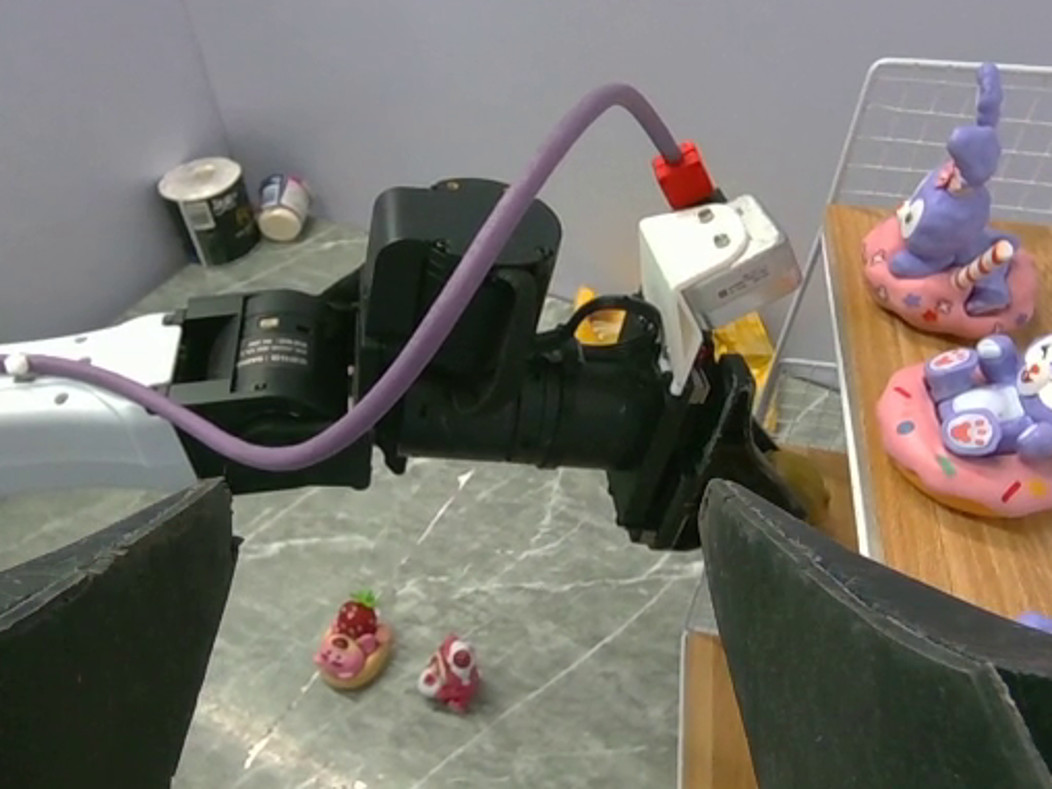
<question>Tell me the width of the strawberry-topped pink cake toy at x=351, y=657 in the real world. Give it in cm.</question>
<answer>5.0 centimeters.</answer>
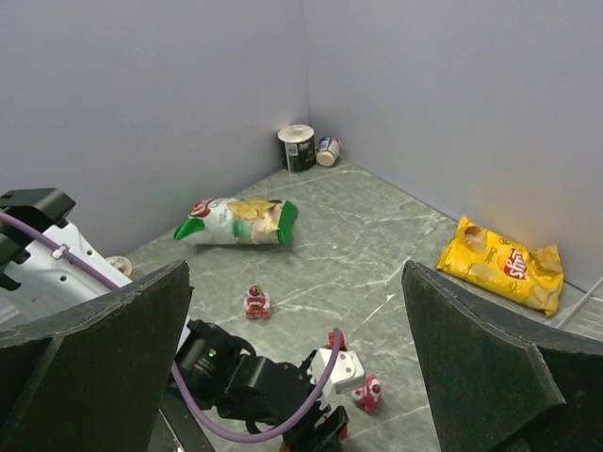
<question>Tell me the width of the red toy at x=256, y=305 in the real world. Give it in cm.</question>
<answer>4.7 centimeters.</answer>
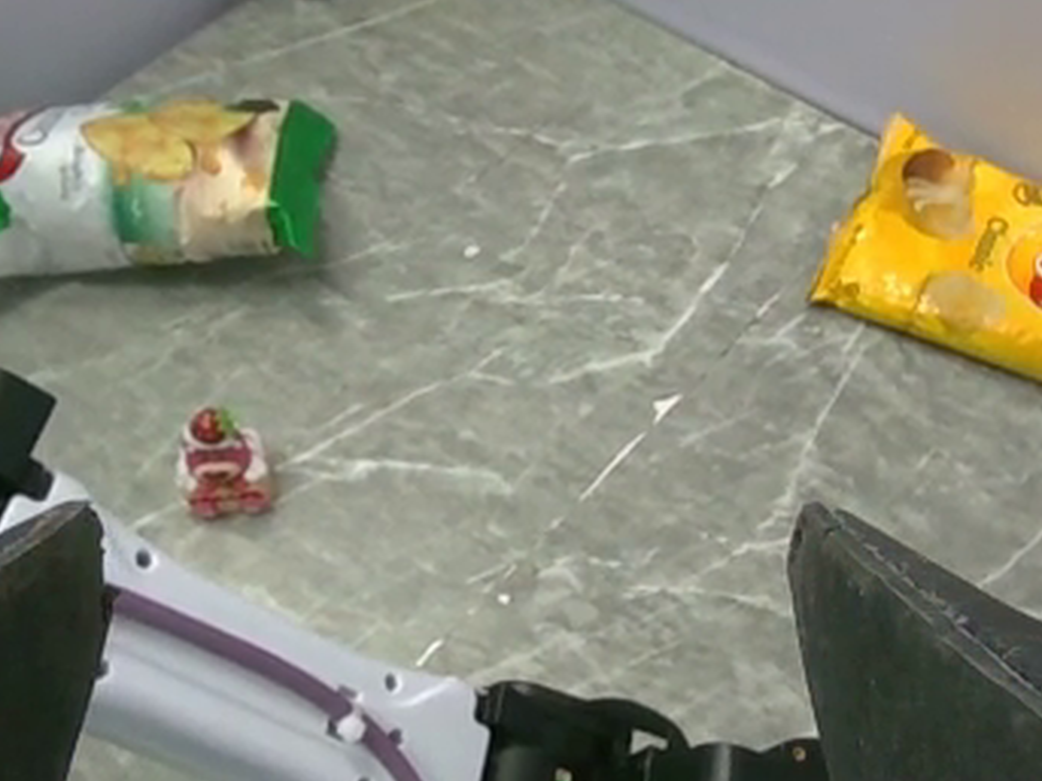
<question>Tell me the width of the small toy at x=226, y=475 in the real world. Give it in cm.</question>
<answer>5.0 centimeters.</answer>
